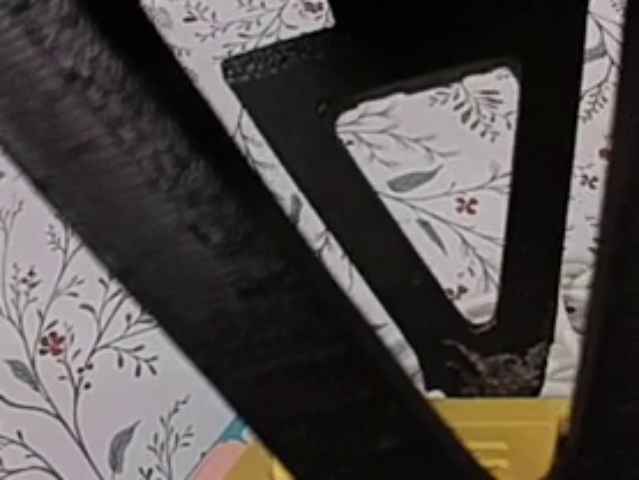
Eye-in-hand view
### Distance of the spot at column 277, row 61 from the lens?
Approx. 14.0 cm.

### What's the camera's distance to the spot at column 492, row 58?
Approx. 13.2 cm.

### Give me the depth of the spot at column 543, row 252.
Approx. 13.2 cm.

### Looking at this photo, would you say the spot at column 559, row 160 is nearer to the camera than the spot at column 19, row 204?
Yes.

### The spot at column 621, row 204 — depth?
Approx. 4.4 cm.

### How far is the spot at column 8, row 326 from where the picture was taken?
Approx. 41.6 cm.

